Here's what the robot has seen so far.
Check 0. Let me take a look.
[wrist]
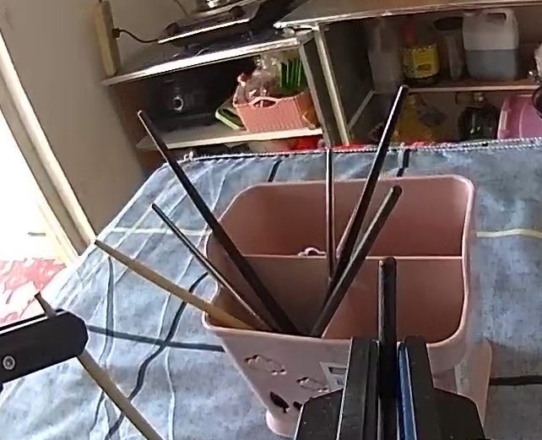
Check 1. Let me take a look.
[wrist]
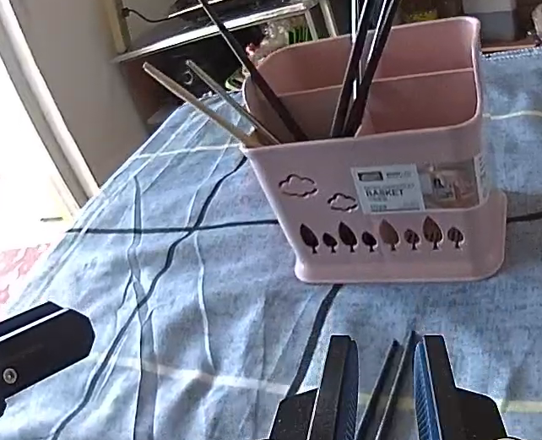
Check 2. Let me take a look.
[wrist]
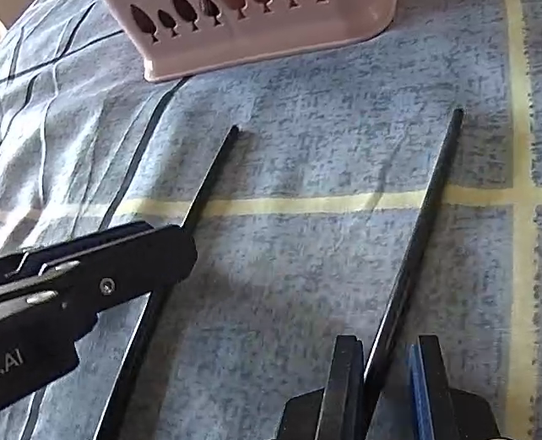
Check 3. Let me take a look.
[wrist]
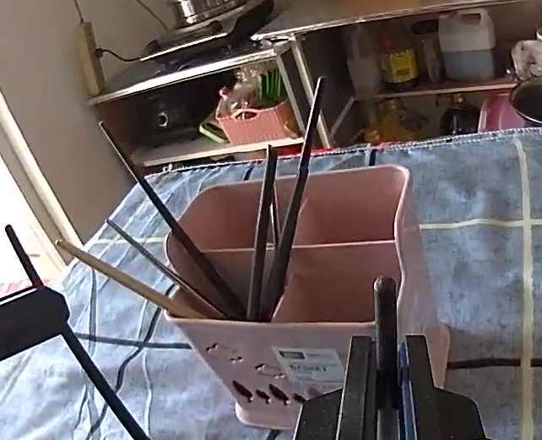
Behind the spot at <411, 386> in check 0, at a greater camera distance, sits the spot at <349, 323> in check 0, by 19.6 cm.
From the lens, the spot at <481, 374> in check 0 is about 30.3 cm away.
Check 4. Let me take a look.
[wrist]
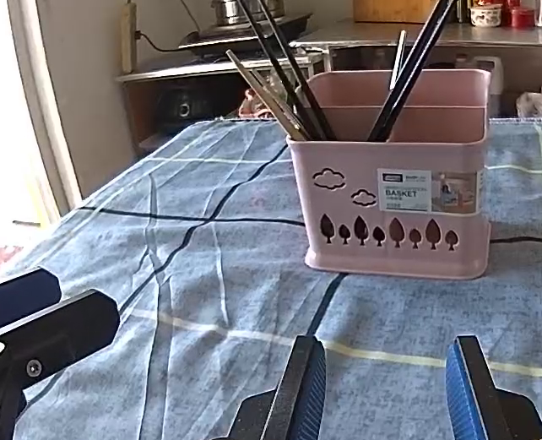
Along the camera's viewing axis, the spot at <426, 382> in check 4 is 29.0 cm out.
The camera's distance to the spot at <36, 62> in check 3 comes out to 144.0 cm.
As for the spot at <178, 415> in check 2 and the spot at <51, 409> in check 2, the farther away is the spot at <51, 409> in check 2.
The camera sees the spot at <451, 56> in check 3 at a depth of 143.6 cm.
